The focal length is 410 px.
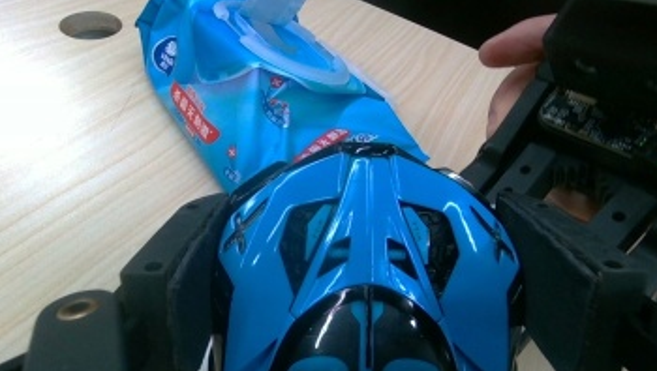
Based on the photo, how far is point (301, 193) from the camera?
3.21 inches

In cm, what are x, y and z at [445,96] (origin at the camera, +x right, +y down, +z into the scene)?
(10.7, -8.1, 37.5)

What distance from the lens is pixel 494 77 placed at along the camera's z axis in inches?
16.26

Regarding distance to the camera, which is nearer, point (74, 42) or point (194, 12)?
point (194, 12)

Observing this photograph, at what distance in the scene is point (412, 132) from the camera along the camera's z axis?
12.98 inches

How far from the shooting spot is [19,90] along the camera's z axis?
0.284 metres

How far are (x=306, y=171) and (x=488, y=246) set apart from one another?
3.8 cm

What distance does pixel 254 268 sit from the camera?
7.7cm

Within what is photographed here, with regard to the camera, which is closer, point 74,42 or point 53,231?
point 53,231

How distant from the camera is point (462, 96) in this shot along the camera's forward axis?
380mm

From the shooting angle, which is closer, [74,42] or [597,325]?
[597,325]

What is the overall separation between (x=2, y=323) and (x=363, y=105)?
221mm

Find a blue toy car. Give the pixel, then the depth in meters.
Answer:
(366, 287), 0.072 meters

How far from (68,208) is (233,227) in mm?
194

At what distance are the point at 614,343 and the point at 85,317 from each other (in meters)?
0.083

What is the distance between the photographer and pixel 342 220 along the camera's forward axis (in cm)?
7.7

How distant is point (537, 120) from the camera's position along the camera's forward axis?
144mm

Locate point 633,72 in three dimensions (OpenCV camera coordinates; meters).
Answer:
(0.079, -0.030, 0.107)
